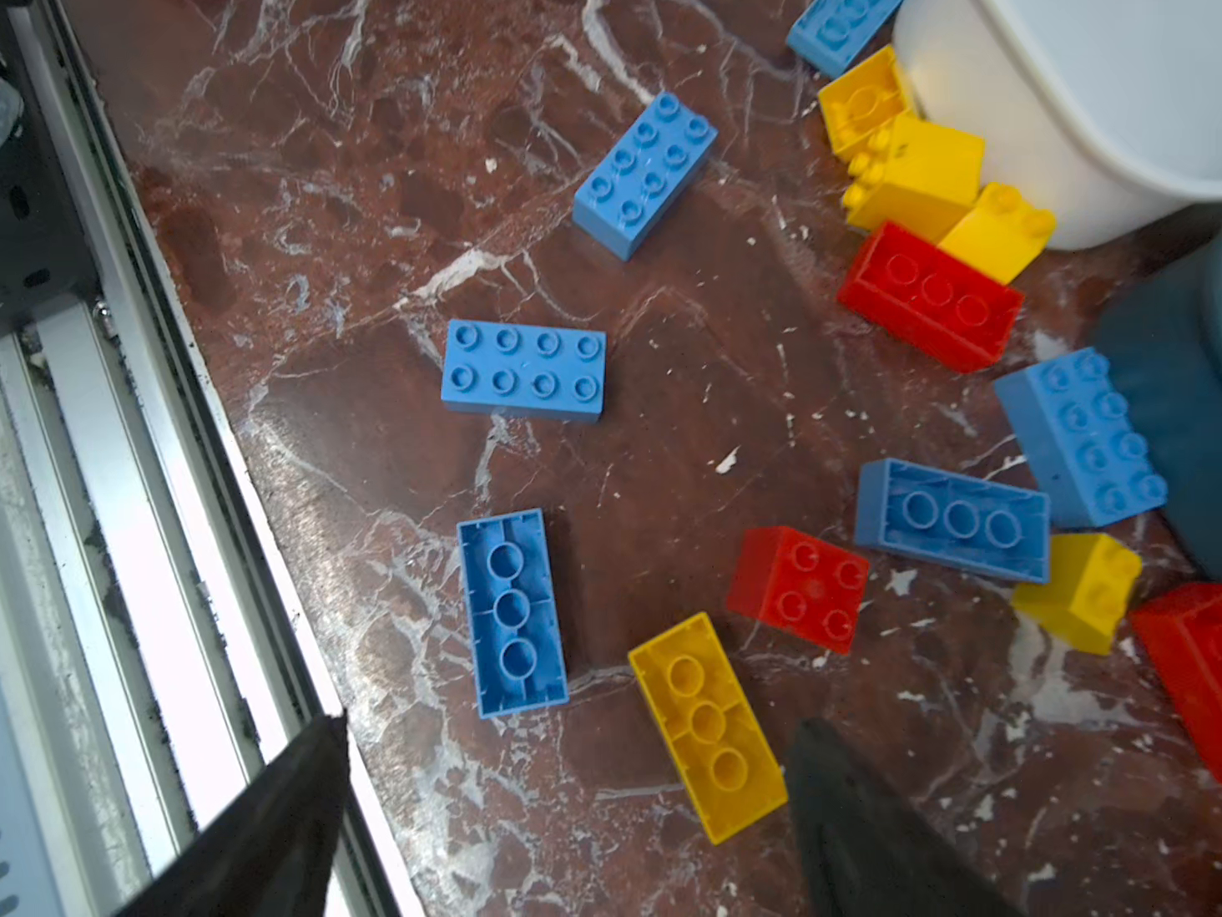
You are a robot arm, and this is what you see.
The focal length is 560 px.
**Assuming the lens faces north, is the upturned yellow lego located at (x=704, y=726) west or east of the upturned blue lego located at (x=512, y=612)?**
east

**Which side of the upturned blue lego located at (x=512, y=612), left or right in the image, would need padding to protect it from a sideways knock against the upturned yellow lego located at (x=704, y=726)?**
right

